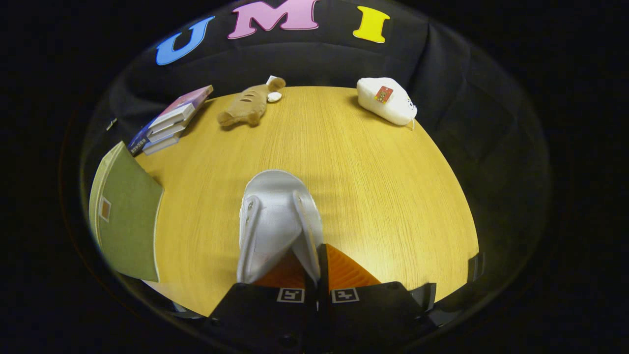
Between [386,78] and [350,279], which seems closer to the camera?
[350,279]

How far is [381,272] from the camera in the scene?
0.190 meters

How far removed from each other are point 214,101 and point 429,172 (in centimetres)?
78.0

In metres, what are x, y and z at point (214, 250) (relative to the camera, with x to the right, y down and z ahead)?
(-0.167, 0.124, 0.198)

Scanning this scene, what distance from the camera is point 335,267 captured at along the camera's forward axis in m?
0.098

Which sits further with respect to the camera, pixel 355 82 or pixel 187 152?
pixel 355 82

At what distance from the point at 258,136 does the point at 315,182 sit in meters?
0.191

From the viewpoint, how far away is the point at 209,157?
30.6 centimetres

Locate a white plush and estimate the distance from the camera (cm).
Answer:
(385, 101), 30.2 cm

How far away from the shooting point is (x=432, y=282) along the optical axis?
0.163 m

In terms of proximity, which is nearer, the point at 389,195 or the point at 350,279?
the point at 350,279

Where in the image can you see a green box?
(128, 221)

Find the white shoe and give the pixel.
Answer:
(275, 221)

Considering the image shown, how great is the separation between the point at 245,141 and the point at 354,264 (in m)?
0.348

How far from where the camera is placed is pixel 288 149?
315 mm

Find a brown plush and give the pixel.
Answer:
(250, 106)

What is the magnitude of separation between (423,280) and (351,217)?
0.184 metres

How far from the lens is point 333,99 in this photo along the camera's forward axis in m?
0.455

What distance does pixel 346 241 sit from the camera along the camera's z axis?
21.8 cm

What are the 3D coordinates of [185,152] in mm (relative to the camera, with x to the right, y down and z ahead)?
(-356, -94, 314)

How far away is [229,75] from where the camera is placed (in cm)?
45.3
